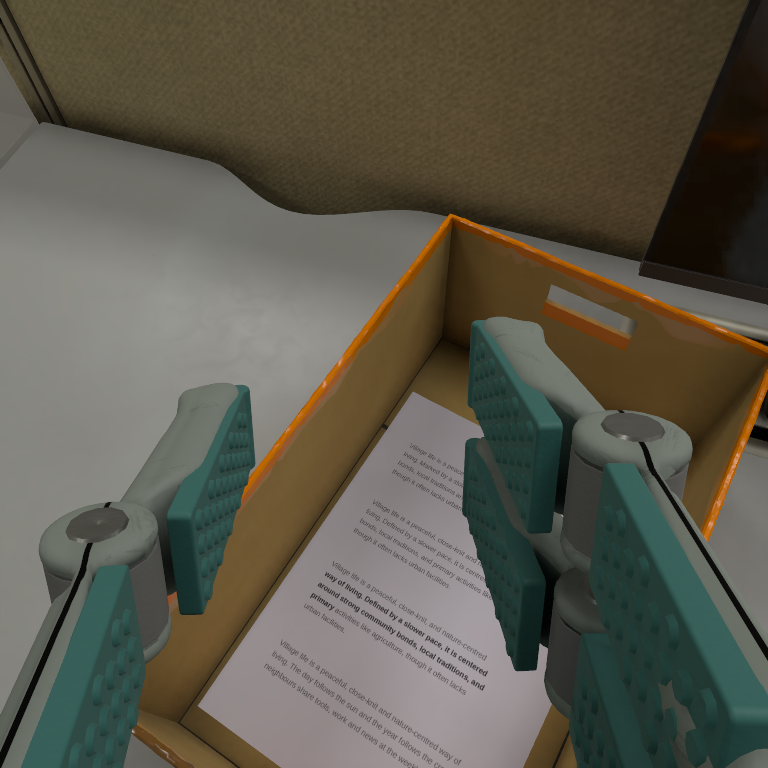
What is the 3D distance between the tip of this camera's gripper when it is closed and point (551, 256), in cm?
39.7

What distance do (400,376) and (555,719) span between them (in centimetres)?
27.9

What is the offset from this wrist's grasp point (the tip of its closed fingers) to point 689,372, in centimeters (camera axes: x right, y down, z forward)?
(22.4, -2.3, 37.5)

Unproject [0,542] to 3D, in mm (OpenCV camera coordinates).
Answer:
(-305, 126, 558)

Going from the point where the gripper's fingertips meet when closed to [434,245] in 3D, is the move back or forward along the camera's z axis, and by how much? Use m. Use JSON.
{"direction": "forward", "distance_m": 0.377}

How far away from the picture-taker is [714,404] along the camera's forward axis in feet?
1.694

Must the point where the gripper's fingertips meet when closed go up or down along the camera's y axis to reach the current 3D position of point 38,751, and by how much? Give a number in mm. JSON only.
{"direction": "down", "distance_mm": 18}

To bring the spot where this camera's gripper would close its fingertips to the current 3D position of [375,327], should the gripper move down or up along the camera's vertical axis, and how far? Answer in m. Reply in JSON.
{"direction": "up", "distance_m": 0.053}

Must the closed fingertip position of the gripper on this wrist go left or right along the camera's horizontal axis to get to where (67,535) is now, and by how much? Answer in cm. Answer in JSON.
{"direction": "left", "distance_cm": 3.7}

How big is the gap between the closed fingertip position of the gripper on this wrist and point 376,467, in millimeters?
455

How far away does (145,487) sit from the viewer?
0.104 metres

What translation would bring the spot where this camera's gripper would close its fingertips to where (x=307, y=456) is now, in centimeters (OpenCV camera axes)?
(-4.7, 3.4, 34.3)

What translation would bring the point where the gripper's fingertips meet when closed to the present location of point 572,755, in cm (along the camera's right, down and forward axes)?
(12.1, 21.5, 30.3)

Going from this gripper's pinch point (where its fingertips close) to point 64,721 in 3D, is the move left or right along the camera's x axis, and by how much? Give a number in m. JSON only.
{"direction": "left", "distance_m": 0.026}

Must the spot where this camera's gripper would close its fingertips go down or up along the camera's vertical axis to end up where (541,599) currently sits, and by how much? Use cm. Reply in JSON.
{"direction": "down", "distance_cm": 1.8}

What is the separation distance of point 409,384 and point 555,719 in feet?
0.938

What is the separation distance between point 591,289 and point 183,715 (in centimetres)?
41.3

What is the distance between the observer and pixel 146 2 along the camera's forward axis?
655 mm

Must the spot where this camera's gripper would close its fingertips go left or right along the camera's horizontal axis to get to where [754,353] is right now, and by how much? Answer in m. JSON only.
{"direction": "right", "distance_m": 0.246}

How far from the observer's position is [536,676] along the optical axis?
19.54 inches
